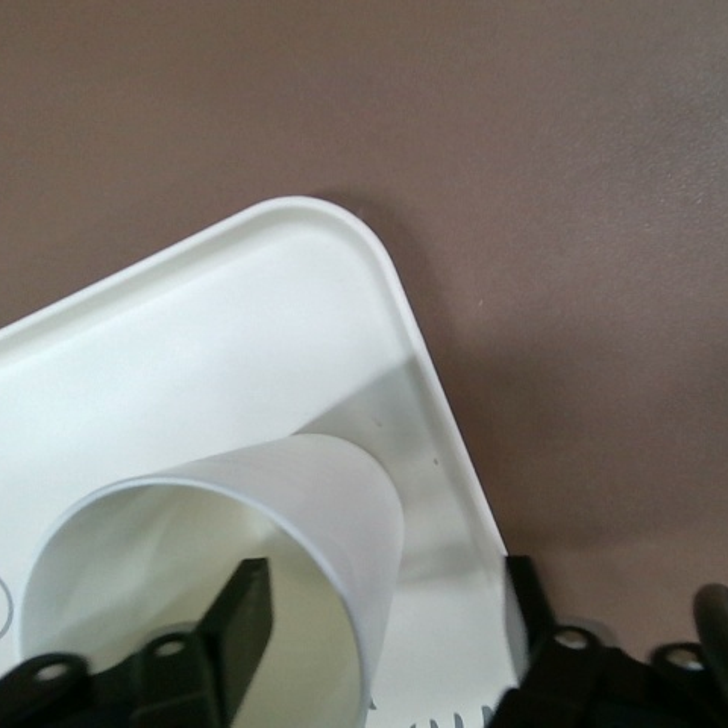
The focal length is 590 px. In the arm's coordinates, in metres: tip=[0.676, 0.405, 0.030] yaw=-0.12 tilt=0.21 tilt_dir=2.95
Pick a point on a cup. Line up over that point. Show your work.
Cup: at (223, 531)
Spot straight below the gripper: (391, 568)
Error right in the picture ≈ -0.055 m
Error up in the picture ≈ 0.006 m
Picture right, in the arm's axes = (cos(yaw), sin(yaw)) = (cos(-0.12), sin(-0.12)) = (0.993, -0.120)
Picture up, in the arm's axes = (-sin(yaw), cos(yaw)) = (0.120, 0.993)
Move = error right × picture right + error up × picture up = -0.055 × (0.993, -0.120) + 0.006 × (0.120, 0.993) = (-0.054, 0.013) m
New position = tip + move = (0.676, 0.405) + (-0.054, 0.013) = (0.622, 0.418) m
Distance to move = √((-0.054)² + 0.013²) = 0.056 m
Lined up already (within 0.02 m)? 0.056 ≥ 0.02, so no
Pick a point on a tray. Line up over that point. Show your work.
Tray: at (238, 319)
Spot straight below the gripper: (391, 568)
Error right in the picture ≈ -0.056 m
Error up in the picture ≈ 0.073 m
Picture right, in the arm's axes = (cos(yaw), sin(yaw)) = (cos(-0.12), sin(-0.12)) = (0.993, -0.120)
Picture up, in the arm's axes = (-sin(yaw), cos(yaw)) = (0.120, 0.993)
Move = error right × picture right + error up × picture up = -0.056 × (0.993, -0.120) + 0.073 × (0.120, 0.993) = (-0.047, 0.079) m
New position = tip + move = (0.676, 0.405) + (-0.047, 0.079) = (0.629, 0.484) m
Distance to move = √((-0.047)² + 0.079²) = 0.092 m
Lined up already (within 0.02 m)? 0.092 ≥ 0.02, so no
